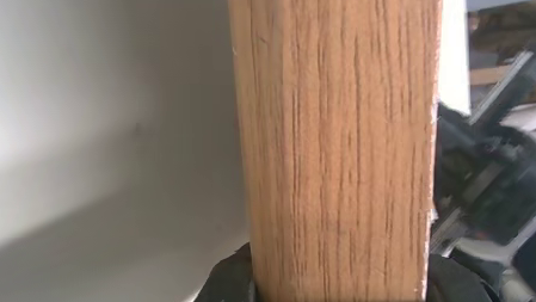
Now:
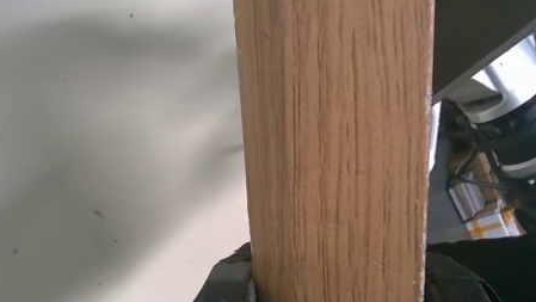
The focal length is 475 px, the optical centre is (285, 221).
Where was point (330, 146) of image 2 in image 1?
moved
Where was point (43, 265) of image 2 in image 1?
[155, 182]
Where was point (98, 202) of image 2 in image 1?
[234, 117]
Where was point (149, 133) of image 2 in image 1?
hidden
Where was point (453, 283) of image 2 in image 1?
on the gripper
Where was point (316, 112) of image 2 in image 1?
moved
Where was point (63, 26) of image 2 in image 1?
out of view
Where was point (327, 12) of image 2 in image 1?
moved
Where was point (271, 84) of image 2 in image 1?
moved
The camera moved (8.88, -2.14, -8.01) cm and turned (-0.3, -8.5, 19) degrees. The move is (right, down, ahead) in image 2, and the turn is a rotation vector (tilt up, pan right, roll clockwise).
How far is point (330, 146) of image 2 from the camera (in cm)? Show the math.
Same point in image 1: it moved, so can't triangulate
Depth ~ 7.5 cm
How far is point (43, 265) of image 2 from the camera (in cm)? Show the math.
Same point in image 1: (155, 182)
Lens distortion: small
Without the rotation = (155, 182) rotated by (0.3, 8.5, -19) degrees = (221, 213)
Disparity in x = 221 - 43 = 178 px
Pixels from centre = 221 - 285 = -64 px
Depth = (focal length * move right - pixels from centre * move ahead) / disparity = (475 * 8.88 - (-64) * (-8.01)) / 178 = (4218 - 512.64) / 178 = 3705.36 / 178 = 20.8 cm
